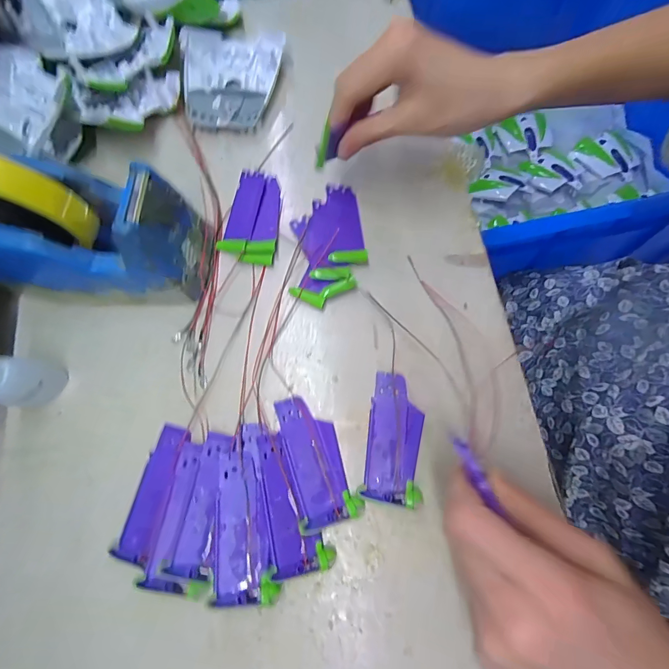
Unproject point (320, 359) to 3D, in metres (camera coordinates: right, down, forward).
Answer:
(-0.011, 0.020, 0.290)

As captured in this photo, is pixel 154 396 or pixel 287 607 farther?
pixel 154 396

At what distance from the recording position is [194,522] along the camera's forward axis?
9.68 inches

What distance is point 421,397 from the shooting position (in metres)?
0.277

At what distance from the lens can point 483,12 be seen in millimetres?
571

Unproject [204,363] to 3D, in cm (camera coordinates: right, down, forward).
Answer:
(-10.1, 2.2, 28.7)

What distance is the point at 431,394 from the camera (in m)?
0.275

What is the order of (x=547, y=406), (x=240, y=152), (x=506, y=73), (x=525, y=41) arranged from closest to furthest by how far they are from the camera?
(x=506, y=73) < (x=240, y=152) < (x=547, y=406) < (x=525, y=41)

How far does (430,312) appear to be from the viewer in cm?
29.1

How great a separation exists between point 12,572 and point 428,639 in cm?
27.7

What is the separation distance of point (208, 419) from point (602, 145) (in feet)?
2.455

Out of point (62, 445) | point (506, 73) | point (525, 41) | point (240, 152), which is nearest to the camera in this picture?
point (506, 73)

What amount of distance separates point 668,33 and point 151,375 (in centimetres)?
44.5

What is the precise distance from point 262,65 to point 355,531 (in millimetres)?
422

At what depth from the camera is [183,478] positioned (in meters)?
0.256

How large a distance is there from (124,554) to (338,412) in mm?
169

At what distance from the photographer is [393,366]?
11.21 inches

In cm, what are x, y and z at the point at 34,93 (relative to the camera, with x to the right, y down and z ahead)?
(-25.5, -20.5, 31.0)

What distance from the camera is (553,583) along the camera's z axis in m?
0.152

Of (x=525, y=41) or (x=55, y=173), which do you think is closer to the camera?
(x=55, y=173)

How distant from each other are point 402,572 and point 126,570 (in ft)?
0.590

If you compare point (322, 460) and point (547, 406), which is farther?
point (547, 406)

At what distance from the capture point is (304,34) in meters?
0.365
